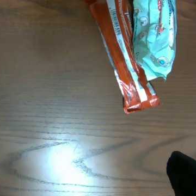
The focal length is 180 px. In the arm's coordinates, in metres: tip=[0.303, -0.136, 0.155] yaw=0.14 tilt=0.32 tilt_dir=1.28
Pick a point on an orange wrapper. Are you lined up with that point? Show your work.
Orange wrapper: at (123, 60)
Going straight down, the gripper lands at: (64, 102)
Error right in the picture ≈ 0.075 m
Error up in the picture ≈ 0.059 m
Picture right, in the arm's axes = (cos(yaw), sin(yaw)) = (cos(0.14), sin(0.14)) = (0.990, 0.140)
Picture up, in the arm's axes = (-sin(yaw), cos(yaw)) = (-0.140, 0.990)
Move = error right * picture right + error up * picture up = 0.075 * (0.990, 0.140) + 0.059 * (-0.140, 0.990) = (0.066, 0.069) m
Target = tip + move = (0.303, -0.136) + (0.066, 0.069) = (0.369, -0.067) m
Length of the move = sqrt(0.066^2 + 0.069^2) = 0.095 m
Lined up (within 0.02 m)? 0.095 >= 0.02, so no
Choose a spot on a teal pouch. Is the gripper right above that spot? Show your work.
Teal pouch: at (155, 38)
Going straight down, the gripper lands at: (64, 102)
Error right in the picture ≈ 0.107 m
Error up in the picture ≈ 0.085 m
Picture right, in the arm's axes = (cos(yaw), sin(yaw)) = (cos(0.14), sin(0.14)) = (0.990, 0.140)
Picture up, in the arm's axes = (-sin(yaw), cos(yaw)) = (-0.140, 0.990)
Move = error right * picture right + error up * picture up = 0.107 * (0.990, 0.140) + 0.085 * (-0.140, 0.990) = (0.094, 0.099) m
Target = tip + move = (0.303, -0.136) + (0.094, 0.099) = (0.397, -0.037) m
Length of the move = sqrt(0.094^2 + 0.099^2) = 0.137 m
Lined up (within 0.02 m)? 0.137 >= 0.02, so no
